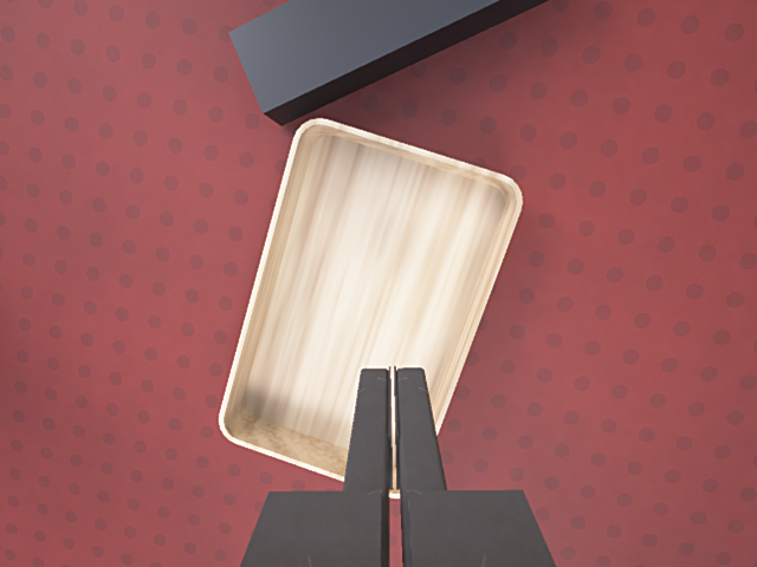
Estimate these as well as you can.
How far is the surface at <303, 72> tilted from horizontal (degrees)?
0
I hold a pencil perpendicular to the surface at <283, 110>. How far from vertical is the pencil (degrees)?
89
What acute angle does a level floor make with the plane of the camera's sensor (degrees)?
10
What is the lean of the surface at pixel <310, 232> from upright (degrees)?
90
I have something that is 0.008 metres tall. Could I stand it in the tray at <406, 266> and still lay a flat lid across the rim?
yes
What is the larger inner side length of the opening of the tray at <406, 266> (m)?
0.113
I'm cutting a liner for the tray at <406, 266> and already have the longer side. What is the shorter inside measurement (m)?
0.072
